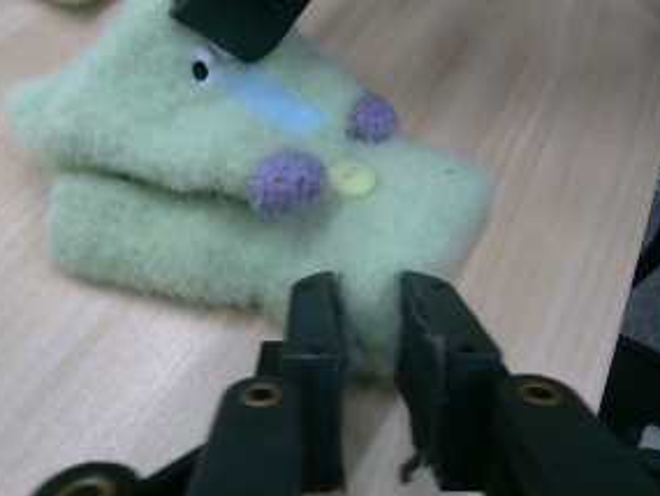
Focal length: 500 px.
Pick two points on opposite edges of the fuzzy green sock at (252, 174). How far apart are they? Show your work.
Real size ≈ 9.6 cm
Endpoints: (10, 99), (465, 241)
Size in pixels = √((465 - 10)² + (241 - 99)²) = 477 px
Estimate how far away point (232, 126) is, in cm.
9.7
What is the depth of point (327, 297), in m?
0.084
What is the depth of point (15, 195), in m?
0.124
